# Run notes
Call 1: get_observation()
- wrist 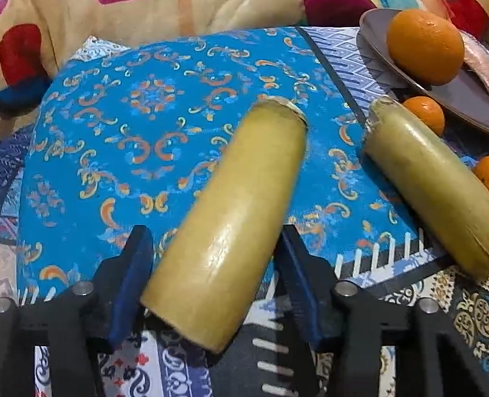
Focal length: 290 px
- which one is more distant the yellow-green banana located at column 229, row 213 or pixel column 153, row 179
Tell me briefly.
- Pixel column 153, row 179 is the farther one.
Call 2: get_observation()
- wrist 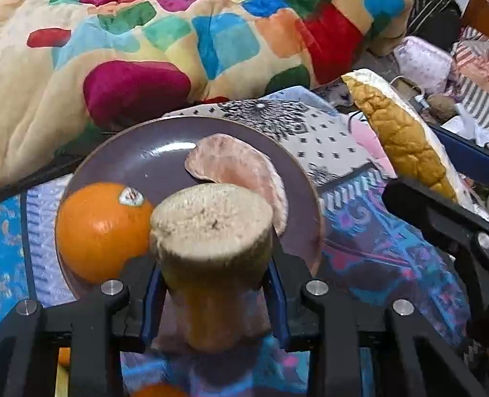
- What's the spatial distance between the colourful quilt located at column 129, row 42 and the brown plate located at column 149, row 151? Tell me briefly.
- Roughly 0.279 metres in a straight line.
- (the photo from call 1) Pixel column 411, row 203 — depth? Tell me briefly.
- Pixel column 411, row 203 sits about 0.134 metres away.
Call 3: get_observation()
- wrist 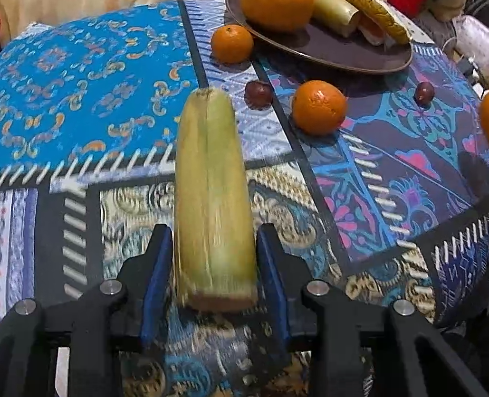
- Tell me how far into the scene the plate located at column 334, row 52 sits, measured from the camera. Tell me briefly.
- It's 0.229 metres away.
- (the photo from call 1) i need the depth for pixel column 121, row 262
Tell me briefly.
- Depth: 0.090 metres.
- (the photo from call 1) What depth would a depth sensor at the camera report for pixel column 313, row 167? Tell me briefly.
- Estimated at 0.150 metres.
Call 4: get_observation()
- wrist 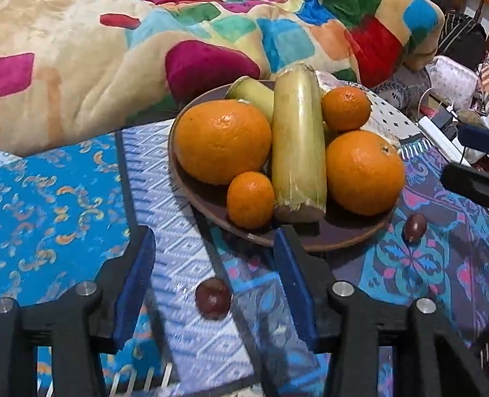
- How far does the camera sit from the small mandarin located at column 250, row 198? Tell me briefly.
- Maybe 0.163 metres.
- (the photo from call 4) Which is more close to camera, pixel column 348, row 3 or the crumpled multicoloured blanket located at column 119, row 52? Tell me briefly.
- Pretty sure it's the crumpled multicoloured blanket located at column 119, row 52.
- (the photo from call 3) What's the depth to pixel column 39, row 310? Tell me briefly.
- It's 0.060 metres away.
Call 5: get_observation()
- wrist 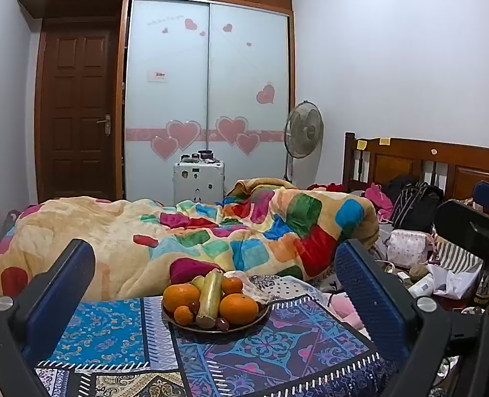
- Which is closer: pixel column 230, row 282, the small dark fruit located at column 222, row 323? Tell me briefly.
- It's the small dark fruit located at column 222, row 323.
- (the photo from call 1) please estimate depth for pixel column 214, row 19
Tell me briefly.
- Maybe 0.339 metres.
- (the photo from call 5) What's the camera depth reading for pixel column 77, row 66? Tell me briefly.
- It's roughly 2.297 metres from the lens.
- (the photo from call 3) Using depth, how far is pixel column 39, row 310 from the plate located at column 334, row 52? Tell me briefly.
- Roughly 0.270 metres in a straight line.
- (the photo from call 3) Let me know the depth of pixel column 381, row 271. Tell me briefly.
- It's about 0.146 metres away.
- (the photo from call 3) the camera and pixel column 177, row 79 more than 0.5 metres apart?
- nope
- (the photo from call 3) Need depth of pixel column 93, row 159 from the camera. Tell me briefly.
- About 0.159 metres from the camera.
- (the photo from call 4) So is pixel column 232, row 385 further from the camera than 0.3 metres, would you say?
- nope
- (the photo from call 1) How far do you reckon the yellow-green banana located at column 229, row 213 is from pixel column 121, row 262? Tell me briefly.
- Approximately 0.041 metres.
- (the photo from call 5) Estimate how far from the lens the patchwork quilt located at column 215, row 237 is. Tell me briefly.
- Its depth is about 0.959 metres.
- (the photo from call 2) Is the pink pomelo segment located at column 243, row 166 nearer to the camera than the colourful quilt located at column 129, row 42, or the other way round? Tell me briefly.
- Looks like the pink pomelo segment.
